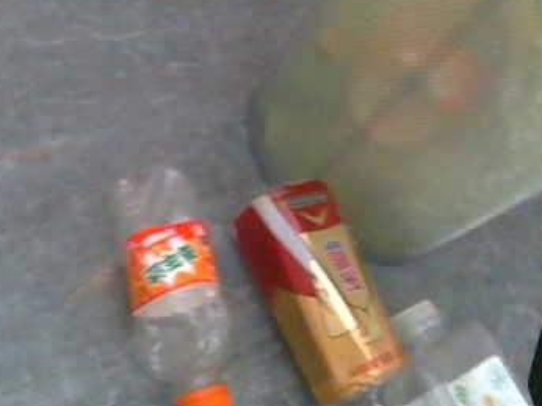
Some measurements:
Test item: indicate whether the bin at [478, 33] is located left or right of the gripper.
Right, judging by the image.
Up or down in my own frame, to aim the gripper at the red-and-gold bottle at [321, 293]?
The gripper should go down.
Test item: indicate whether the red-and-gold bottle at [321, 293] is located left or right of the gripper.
Right, judging by the image.
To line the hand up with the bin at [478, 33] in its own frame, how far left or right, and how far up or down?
Go 136 millimeters right and 27 millimeters down.
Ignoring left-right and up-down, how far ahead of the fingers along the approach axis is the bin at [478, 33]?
Around 257 millimeters forward.
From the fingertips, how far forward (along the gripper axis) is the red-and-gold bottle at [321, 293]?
About 238 millimeters along the axis.
